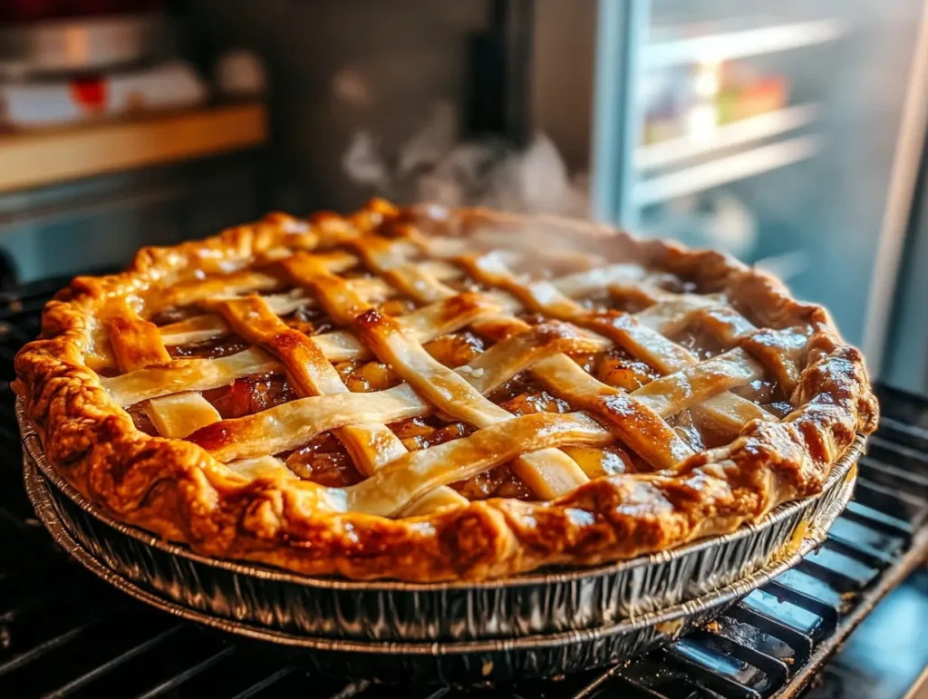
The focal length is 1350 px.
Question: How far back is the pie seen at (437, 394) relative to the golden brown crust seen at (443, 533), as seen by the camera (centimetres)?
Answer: 6.9

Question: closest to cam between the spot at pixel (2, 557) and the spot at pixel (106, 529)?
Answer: spot at pixel (106, 529)

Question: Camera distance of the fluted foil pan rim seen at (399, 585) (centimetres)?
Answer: 36.0

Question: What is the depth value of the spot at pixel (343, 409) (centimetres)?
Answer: 41.9

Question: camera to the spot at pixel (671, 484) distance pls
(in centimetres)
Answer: 38.0

